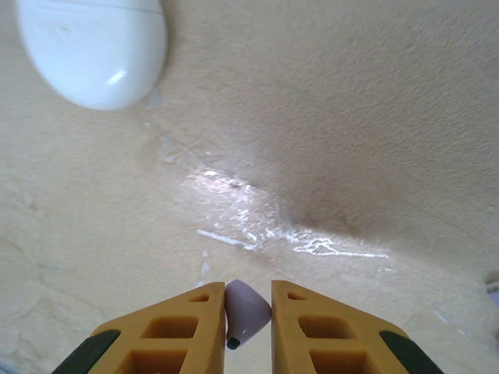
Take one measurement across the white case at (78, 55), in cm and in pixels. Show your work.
Physical span ≈ 4.7 cm
Edges: (27, 55), (166, 55)
Apparent span = 166 − 27 = 139 px
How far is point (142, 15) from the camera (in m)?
0.09
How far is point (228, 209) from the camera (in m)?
0.12
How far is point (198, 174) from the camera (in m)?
0.12
